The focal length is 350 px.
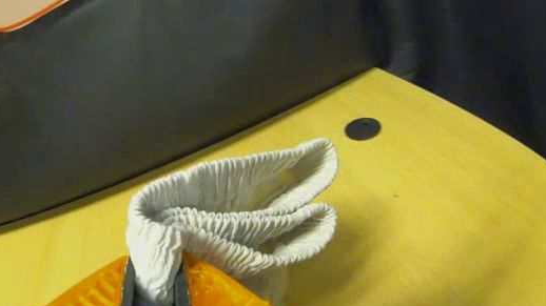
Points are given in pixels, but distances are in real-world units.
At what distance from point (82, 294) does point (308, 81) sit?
0.54 meters

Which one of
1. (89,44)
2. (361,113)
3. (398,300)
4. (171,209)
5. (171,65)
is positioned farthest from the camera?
(361,113)

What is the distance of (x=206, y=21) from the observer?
443mm

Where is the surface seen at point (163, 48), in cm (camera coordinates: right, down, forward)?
(-14.9, -16.9, 43.8)

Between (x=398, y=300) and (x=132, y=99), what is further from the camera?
(x=132, y=99)

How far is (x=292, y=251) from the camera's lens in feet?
0.64

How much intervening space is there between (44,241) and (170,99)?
0.35 meters

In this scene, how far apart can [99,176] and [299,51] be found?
41.1 cm

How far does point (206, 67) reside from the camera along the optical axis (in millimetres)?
481

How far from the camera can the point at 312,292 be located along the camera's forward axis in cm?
31.5

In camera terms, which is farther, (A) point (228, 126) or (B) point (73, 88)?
(A) point (228, 126)

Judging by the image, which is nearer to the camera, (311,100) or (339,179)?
(339,179)

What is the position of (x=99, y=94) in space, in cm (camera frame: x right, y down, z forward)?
(-24.6, -9.6, 43.0)

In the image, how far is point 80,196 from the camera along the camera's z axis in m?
0.53

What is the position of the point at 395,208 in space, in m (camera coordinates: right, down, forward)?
(0.148, 0.074, 0.372)

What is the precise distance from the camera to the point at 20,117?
38.9cm

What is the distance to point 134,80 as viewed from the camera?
0.44 metres

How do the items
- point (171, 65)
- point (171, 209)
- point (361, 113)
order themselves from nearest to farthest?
point (171, 209), point (171, 65), point (361, 113)

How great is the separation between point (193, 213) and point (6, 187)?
489mm

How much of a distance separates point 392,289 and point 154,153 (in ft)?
1.39

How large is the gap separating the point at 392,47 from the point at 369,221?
1.383ft

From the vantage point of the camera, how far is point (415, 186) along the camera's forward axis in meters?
0.39

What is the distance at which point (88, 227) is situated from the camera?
46.7cm
